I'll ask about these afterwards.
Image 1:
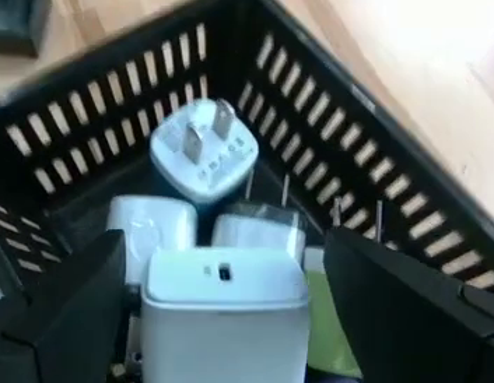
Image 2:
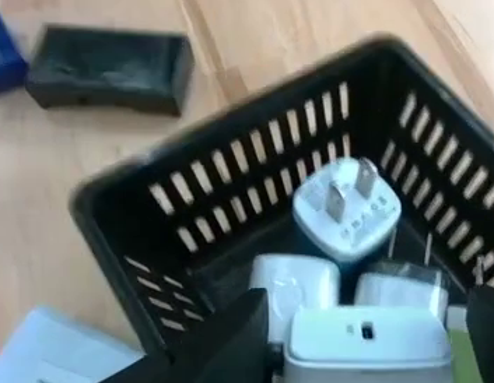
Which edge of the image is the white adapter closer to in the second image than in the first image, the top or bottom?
bottom

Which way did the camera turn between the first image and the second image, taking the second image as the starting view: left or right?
right

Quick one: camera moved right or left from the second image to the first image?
right

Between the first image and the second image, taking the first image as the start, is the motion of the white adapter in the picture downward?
yes

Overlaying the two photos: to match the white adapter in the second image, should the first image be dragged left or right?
right

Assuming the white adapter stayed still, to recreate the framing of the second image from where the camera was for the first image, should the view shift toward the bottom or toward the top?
toward the top

